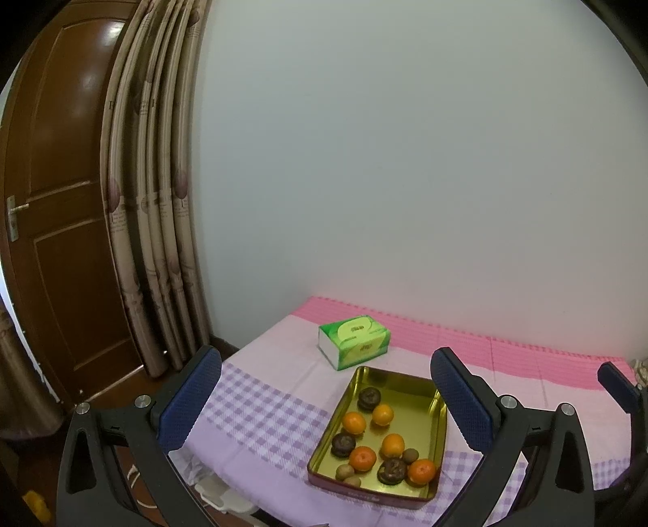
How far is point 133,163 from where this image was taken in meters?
0.744

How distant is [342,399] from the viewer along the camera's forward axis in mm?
377

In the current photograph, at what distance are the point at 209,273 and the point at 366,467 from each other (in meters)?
1.081

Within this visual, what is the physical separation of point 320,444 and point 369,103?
0.765m

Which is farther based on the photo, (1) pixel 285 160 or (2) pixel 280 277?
(2) pixel 280 277

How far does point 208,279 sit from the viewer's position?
113.9cm

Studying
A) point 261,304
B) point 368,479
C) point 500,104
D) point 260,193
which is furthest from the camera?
point 261,304

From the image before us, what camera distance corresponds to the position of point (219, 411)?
380 millimetres

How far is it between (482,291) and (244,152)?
35.37 inches

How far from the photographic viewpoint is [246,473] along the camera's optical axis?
272mm

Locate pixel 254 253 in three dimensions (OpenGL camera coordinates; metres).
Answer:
(-0.265, 0.085, -0.924)

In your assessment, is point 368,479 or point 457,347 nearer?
point 368,479

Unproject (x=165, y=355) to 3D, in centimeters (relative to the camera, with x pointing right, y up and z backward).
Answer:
(-83.8, -42.3, -107.4)

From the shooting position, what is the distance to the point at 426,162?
0.552 metres

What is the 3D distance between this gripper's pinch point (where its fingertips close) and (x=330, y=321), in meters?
0.576

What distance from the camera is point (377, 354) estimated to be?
54.7 centimetres

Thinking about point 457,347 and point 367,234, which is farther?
point 367,234

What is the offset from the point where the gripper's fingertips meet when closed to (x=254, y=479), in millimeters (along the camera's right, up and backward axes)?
(-103, -264, -134)

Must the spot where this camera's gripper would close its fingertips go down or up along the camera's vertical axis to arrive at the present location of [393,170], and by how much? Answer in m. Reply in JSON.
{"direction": "up", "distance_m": 0.310}

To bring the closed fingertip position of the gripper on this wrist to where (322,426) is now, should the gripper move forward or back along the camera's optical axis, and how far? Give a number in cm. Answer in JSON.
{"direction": "forward", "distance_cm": 23.9}

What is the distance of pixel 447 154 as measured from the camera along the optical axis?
20.48 inches

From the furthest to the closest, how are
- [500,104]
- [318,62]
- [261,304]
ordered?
[261,304], [318,62], [500,104]

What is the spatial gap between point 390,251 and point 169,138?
1.013 meters

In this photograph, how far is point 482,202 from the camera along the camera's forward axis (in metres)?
0.523

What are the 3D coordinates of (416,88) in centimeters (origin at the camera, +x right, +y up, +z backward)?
(24.0, 48.7, -48.5)

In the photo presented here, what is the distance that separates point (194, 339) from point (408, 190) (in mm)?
1229

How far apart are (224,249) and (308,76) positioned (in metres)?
0.754
